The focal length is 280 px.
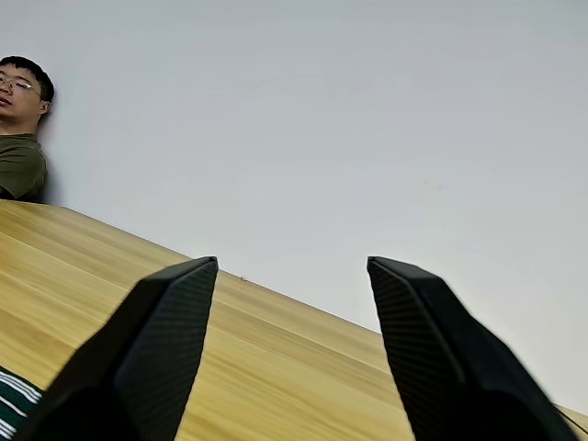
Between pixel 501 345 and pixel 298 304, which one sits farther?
pixel 298 304

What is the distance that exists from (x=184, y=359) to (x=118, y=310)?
0.082ft

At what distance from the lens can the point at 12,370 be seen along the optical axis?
0.26 meters

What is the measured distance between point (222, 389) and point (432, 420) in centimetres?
32.7

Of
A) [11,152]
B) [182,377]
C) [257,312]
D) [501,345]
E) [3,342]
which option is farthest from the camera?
[11,152]

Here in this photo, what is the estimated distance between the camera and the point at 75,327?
1.184 ft

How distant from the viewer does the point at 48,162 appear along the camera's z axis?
0.96 m

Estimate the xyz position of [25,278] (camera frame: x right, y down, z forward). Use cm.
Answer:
(-41.9, 6.6, 43.0)

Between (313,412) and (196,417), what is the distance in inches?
5.63

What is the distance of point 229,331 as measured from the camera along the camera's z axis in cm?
48.0

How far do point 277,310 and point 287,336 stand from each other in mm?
112

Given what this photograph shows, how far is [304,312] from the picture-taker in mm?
678

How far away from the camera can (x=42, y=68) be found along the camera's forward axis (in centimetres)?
96.7

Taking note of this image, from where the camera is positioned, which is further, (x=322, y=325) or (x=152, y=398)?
(x=322, y=325)

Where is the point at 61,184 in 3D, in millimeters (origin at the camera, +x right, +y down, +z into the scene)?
(-798, -179, 953)

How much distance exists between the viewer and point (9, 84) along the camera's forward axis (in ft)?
2.84

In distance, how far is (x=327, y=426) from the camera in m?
0.33

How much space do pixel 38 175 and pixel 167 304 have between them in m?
1.21

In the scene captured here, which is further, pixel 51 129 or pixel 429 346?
pixel 51 129

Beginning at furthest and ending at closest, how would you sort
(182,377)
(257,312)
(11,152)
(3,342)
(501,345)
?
(11,152) > (257,312) > (3,342) > (182,377) > (501,345)

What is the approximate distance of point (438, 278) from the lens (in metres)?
0.07

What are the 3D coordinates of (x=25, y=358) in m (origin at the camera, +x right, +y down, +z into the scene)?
(-0.277, 0.126, 0.282)
